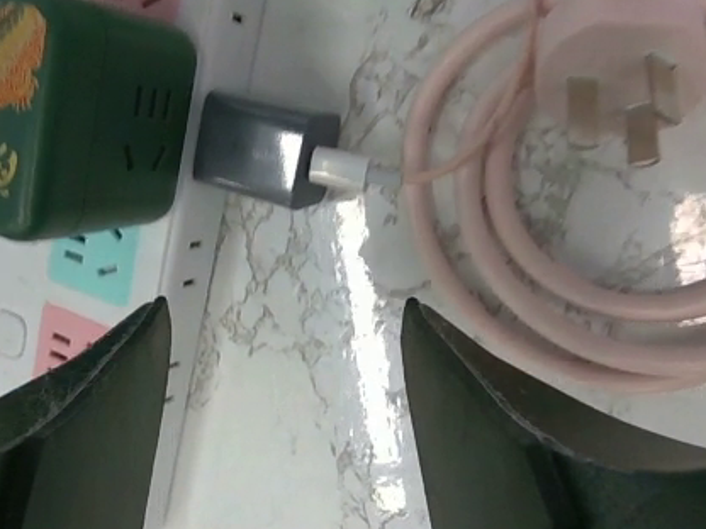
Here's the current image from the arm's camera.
Prompt: From where this photo was taken, how far away is the surface at (180,438)?
Response: about 24.1 centimeters

Prompt: Guess how far the surface at (238,292) is from the lens.
Response: about 22.4 centimeters

Prompt: i need the depth for the surface at (453,70)
Response: about 18.5 centimeters

Prompt: what depth is the surface at (564,102) at
Response: about 15.9 centimeters

Prompt: i need the depth for the surface at (620,255)
Response: about 18.3 centimeters

